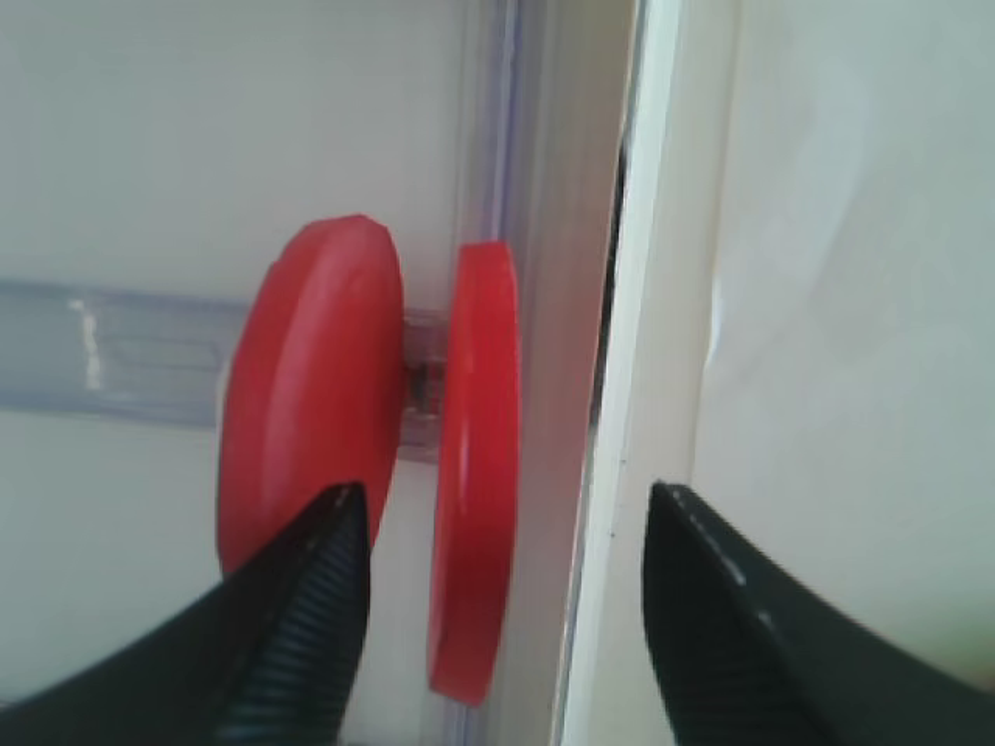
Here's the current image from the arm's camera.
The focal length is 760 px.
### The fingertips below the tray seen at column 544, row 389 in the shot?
Yes.

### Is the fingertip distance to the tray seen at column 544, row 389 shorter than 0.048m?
No.

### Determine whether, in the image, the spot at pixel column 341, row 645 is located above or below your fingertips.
Below.

